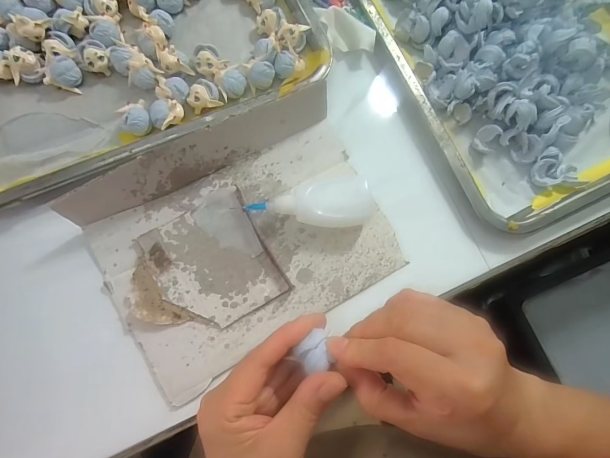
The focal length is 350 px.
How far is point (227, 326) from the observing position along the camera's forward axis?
0.288 metres

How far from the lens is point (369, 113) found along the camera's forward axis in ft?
1.161

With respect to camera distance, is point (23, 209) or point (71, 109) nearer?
point (23, 209)

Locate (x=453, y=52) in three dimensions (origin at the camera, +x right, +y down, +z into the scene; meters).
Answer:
(0.143, -0.170, 0.336)

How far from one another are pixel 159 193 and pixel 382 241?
0.200 meters

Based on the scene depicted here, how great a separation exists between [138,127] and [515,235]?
0.346m

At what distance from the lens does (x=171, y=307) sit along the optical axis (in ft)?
0.940

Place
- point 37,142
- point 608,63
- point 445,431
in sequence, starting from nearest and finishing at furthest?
1. point 445,431
2. point 37,142
3. point 608,63

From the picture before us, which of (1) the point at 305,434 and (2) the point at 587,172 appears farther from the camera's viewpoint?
(2) the point at 587,172

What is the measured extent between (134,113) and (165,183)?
0.221 feet

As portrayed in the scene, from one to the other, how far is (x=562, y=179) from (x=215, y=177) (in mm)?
321

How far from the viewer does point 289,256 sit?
1.008ft

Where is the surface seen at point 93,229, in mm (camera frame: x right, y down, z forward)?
(-177, 0, 293)

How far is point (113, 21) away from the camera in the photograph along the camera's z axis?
319 millimetres

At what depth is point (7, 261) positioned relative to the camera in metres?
0.289

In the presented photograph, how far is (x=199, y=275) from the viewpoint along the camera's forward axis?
294 mm

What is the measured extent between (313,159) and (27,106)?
0.855ft

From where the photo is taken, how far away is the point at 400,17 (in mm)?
351

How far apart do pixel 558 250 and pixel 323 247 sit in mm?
548

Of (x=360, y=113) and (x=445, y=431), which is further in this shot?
(x=360, y=113)

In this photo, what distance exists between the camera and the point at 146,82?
312 millimetres

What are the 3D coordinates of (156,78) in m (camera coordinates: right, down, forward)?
(-0.132, -0.133, 0.311)

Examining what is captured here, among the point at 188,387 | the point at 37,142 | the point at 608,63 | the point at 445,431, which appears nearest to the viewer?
the point at 445,431
